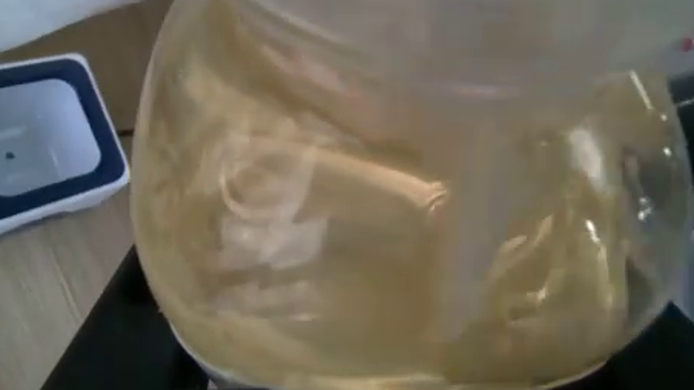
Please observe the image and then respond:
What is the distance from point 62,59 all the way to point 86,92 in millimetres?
26

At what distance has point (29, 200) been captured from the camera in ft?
0.94

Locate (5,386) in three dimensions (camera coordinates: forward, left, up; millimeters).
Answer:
(310, 221, -124)

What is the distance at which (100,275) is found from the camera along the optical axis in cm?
37.0

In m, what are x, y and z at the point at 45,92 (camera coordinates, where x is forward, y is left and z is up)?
(0.303, 0.193, 0.065)

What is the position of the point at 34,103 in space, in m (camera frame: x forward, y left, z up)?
(0.298, 0.197, 0.058)

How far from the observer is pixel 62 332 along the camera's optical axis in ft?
1.12

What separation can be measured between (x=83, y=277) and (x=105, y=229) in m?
0.04

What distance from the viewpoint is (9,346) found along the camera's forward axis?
316mm

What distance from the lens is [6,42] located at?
0.942 ft

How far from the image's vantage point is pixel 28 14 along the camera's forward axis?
292mm

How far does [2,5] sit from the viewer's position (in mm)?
280

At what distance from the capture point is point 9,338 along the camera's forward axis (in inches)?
12.49

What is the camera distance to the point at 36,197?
291mm

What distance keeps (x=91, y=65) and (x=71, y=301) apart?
18.9cm
